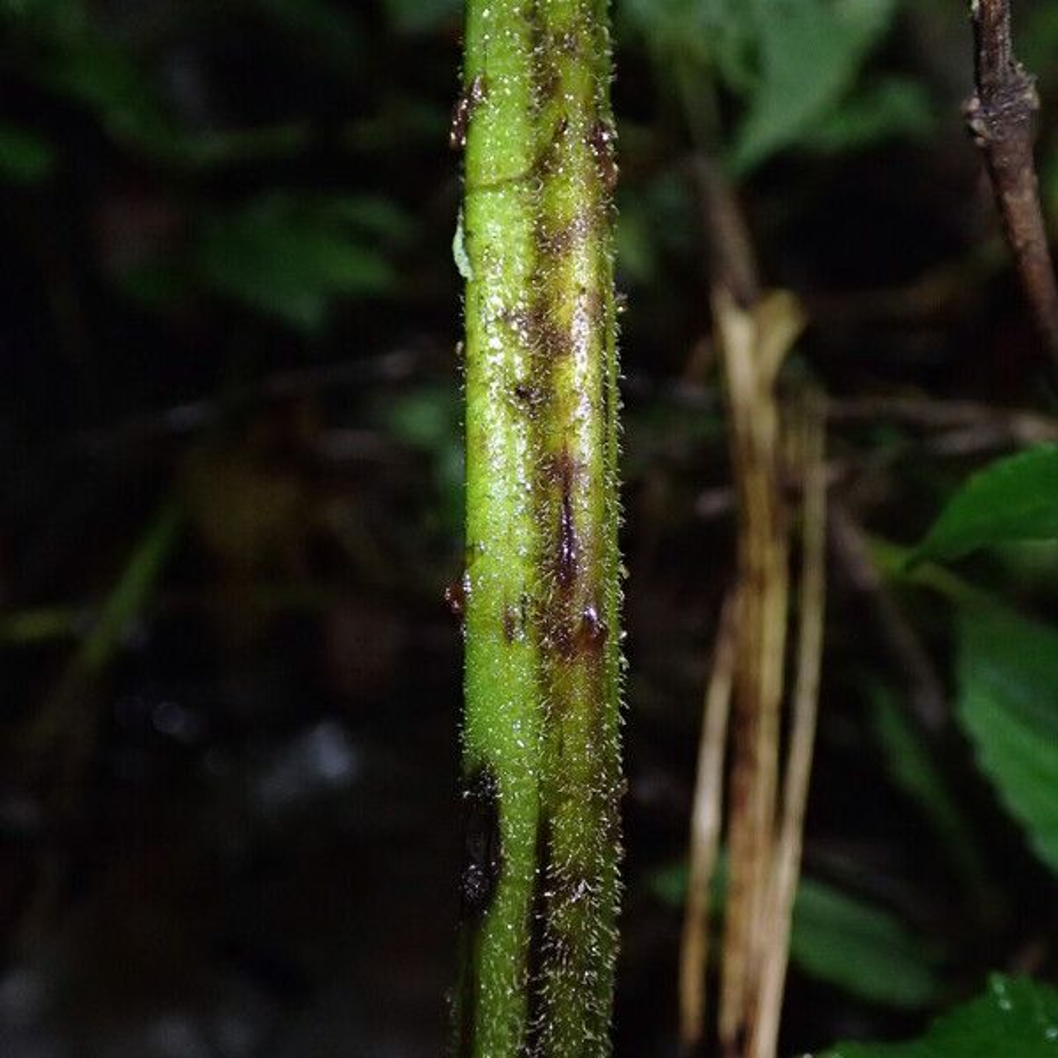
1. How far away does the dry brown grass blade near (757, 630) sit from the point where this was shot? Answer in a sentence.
The depth of the dry brown grass blade near (757, 630) is 19.7 centimetres.
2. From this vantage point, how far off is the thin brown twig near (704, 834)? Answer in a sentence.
The thin brown twig near (704, 834) sits 18.6 centimetres from the camera.
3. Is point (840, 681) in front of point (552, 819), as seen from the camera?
No
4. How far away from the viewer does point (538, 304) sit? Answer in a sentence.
In camera coordinates, point (538, 304) has a depth of 12.8 centimetres.
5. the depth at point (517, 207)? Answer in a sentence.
The range from the camera to point (517, 207) is 12.8 centimetres.
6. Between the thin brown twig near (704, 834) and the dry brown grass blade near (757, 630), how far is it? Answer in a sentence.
Measured in 3D, the distance from the dry brown grass blade near (757, 630) to the thin brown twig near (704, 834) is 2.4 centimetres.
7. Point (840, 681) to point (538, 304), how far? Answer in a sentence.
Taking depth into account, point (840, 681) and point (538, 304) are 12.7 centimetres apart.
